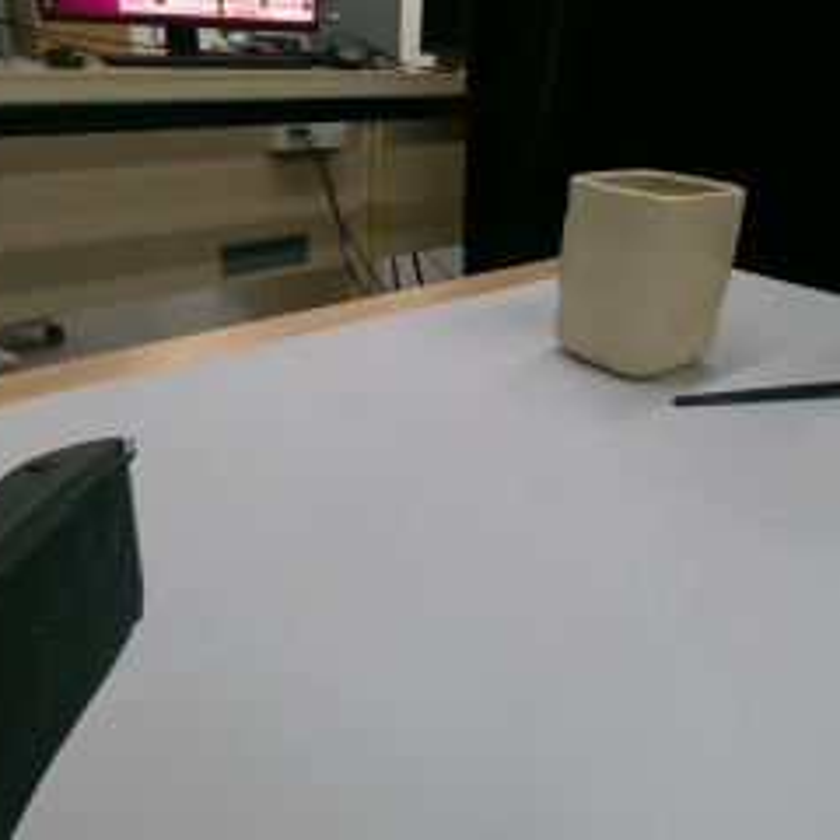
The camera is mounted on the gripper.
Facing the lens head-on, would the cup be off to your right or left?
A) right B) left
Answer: B) left
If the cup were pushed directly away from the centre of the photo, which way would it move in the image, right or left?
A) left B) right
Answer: B) right
